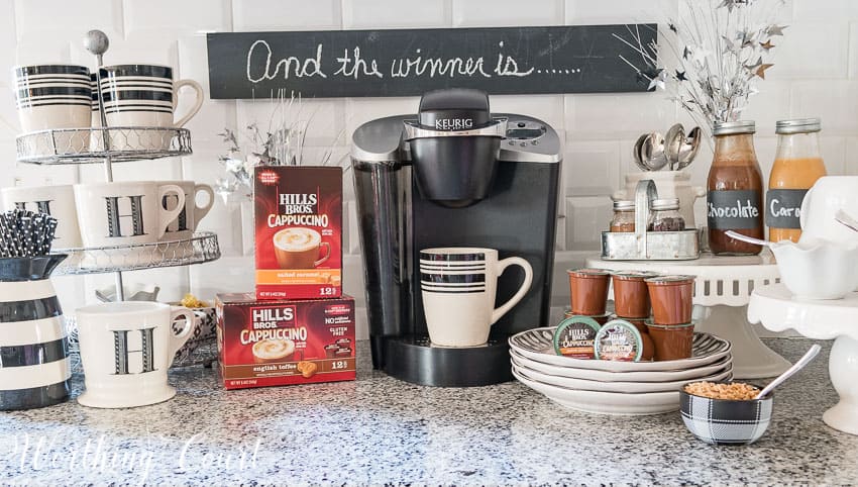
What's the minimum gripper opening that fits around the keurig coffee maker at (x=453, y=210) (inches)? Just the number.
8.8

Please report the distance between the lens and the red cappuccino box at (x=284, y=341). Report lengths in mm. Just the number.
1255

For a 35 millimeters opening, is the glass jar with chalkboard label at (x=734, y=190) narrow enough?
no

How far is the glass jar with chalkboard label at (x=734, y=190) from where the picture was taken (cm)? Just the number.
132.9

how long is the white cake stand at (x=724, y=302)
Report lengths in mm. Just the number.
250

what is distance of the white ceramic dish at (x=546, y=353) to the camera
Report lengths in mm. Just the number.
1211

